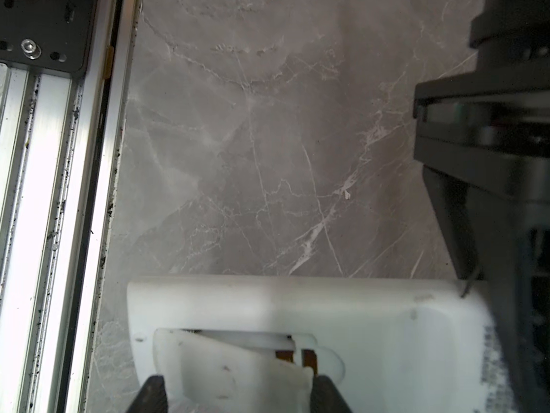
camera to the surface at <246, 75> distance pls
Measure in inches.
About 11.4 inches.
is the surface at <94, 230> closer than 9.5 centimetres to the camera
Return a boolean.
False
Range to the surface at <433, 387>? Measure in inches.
About 4.5 inches.
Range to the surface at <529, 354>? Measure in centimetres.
About 9.8 centimetres.
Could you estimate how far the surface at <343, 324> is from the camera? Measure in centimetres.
About 11.2 centimetres.
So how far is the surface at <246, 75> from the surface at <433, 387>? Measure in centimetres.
About 25.1 centimetres.
